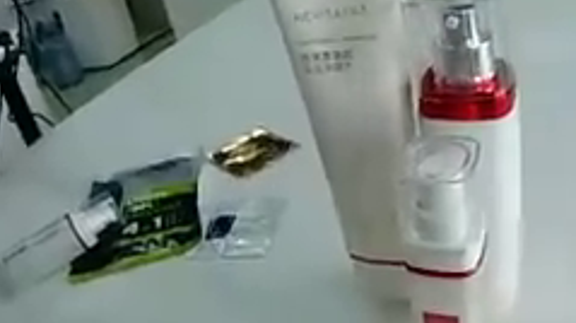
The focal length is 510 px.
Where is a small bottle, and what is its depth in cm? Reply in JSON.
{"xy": [442, 215], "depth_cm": 16.4}
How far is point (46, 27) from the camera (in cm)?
348.2
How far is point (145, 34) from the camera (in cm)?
376.5
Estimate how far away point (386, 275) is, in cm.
25.8
